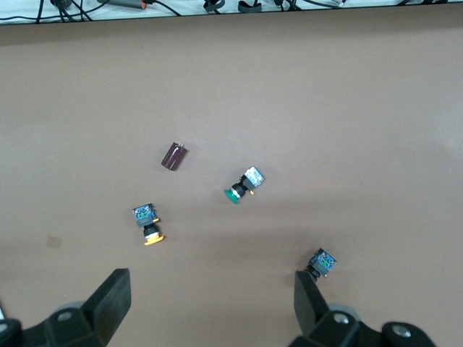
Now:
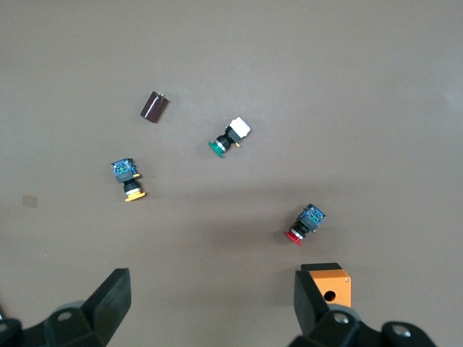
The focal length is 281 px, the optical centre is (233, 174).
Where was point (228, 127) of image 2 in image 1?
[243, 176]
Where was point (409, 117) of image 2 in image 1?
[413, 166]
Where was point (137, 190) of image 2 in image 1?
[156, 234]
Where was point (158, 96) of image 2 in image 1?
[178, 147]
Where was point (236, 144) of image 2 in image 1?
[250, 191]
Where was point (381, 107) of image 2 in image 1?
[387, 157]
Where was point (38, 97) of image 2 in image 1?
[68, 146]
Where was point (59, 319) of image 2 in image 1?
on the gripper
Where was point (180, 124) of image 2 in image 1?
[198, 172]
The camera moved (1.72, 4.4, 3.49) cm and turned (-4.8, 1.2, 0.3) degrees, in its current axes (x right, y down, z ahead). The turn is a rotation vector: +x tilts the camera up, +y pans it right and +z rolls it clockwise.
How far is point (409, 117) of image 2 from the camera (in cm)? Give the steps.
Match in image 1: (413, 166)
Lens distortion: small
With the camera's turn undone = (413, 166) rotated by (4.8, -1.2, -0.3) degrees = (406, 142)
Parallax in y = 142 - 117 = 25 px
Pixels from centre = 142 - 174 = -32 px
Depth = (focal length * move down - pixels from centre * move ahead) / parallax = (281 * 4.4 - (-32) * 3.49) / 25 = (1236.4 - (-111.68)) / 25 = 1348.08 / 25 = 53.9 cm
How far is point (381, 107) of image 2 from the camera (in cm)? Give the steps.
Match in image 1: (387, 157)
Lens distortion: small
With the camera's turn undone = (387, 157) rotated by (4.8, -1.2, -0.3) degrees = (381, 133)
Parallax in y = 133 - 107 = 26 px
Pixels from centre = 133 - 174 = -41 px
Depth = (focal length * move down - pixels from centre * move ahead) / parallax = (281 * 4.4 - (-41) * 3.49) / 26 = (1236.4 - (-143.09)) / 26 = 1379.49 / 26 = 53.1 cm
